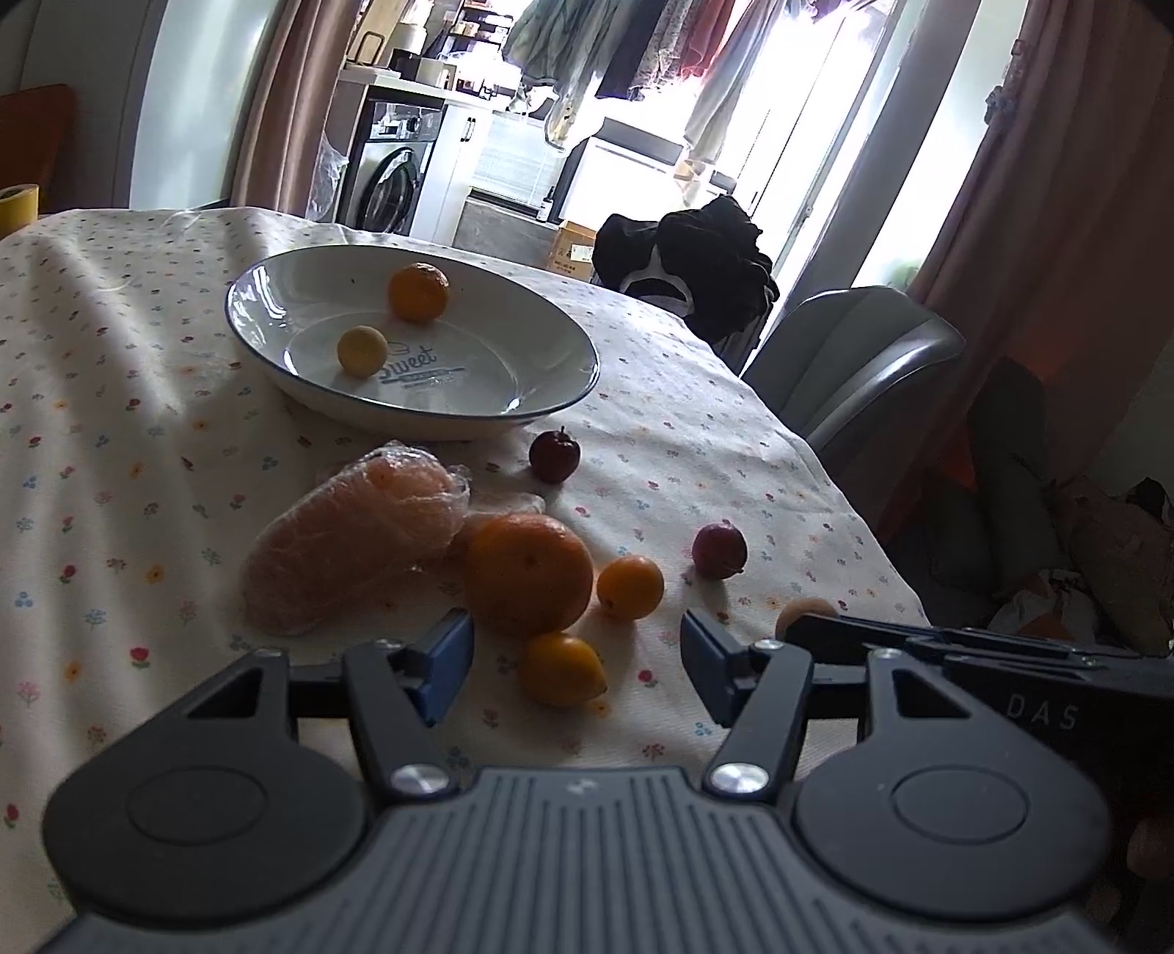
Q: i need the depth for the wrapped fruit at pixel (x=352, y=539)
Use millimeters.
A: 151 millimeters
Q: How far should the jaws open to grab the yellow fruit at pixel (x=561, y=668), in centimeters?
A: 2.6 centimeters
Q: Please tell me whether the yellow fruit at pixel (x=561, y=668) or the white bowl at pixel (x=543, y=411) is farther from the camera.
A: the white bowl
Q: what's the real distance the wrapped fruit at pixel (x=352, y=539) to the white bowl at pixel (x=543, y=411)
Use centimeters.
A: 10.5 centimeters
